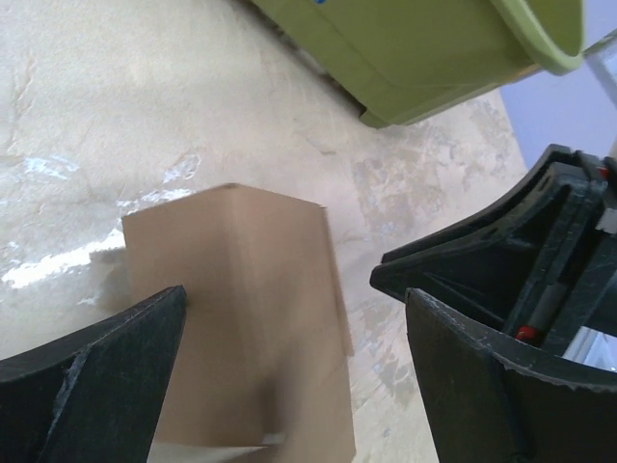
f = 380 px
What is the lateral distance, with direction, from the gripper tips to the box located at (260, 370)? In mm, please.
left 13

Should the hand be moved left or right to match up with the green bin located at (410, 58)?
right

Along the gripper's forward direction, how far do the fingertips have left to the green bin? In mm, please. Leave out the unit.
201

